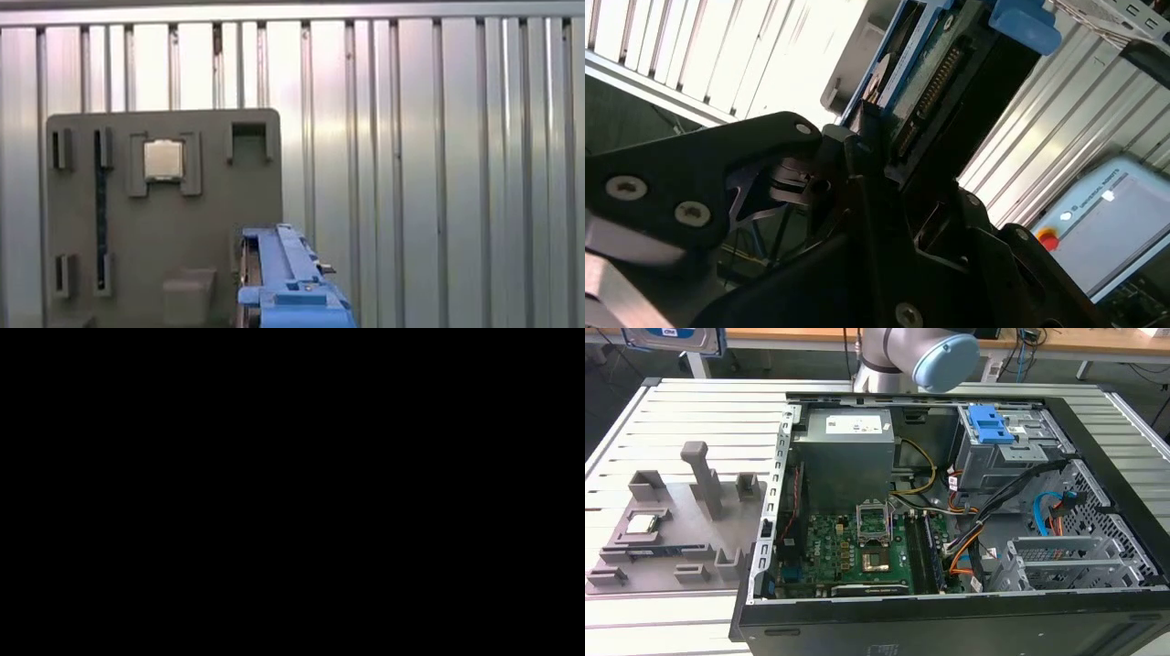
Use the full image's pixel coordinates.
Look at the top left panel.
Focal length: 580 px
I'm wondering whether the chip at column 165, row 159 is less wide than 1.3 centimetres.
No.
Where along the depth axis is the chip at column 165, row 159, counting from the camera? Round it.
50 centimetres.
